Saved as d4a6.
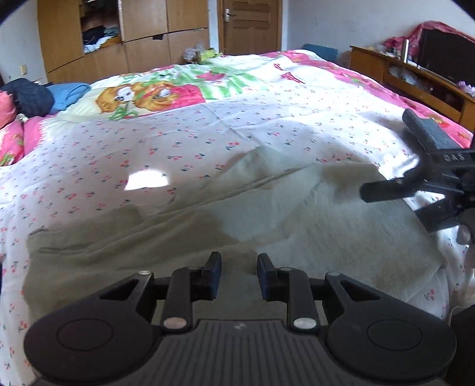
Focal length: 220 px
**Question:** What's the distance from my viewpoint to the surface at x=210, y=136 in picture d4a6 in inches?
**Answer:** It's 12.5 inches away.

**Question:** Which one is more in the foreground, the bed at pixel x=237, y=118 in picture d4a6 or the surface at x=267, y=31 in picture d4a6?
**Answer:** The bed at pixel x=237, y=118 in picture d4a6, I think.

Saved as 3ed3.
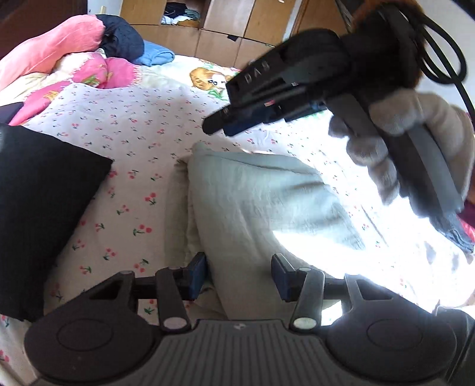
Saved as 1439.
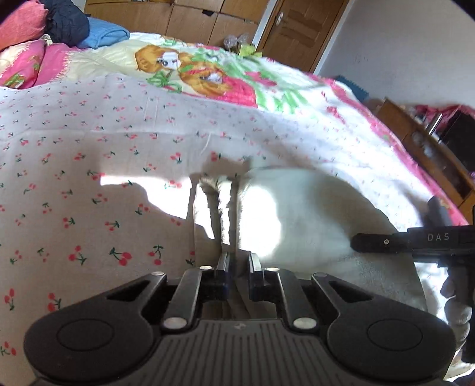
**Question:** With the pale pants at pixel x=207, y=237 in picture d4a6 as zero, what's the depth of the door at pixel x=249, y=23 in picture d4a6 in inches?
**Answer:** Just about 76.4 inches.

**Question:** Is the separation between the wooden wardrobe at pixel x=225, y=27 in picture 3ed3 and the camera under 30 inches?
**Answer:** Nope.

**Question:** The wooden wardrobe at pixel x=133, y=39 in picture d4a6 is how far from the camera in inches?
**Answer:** It's roughly 55.8 inches from the lens.

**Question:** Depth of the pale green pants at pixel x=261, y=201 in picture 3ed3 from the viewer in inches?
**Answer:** About 7.3 inches from the camera.

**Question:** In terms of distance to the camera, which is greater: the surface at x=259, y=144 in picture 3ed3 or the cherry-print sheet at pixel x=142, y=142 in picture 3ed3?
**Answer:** That's the surface at x=259, y=144 in picture 3ed3.

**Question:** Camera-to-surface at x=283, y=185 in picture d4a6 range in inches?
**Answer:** It's 8.7 inches away.

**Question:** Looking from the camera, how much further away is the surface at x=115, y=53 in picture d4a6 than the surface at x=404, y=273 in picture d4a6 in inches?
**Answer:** The surface at x=115, y=53 in picture d4a6 is 51.4 inches farther back.

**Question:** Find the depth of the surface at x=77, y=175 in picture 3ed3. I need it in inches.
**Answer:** 7.6 inches from the camera.

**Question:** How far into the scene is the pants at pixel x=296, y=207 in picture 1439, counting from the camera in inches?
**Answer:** Maybe 7.5 inches.

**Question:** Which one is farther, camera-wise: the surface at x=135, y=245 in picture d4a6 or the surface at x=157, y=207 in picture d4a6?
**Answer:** The surface at x=157, y=207 in picture d4a6, it's more distant.

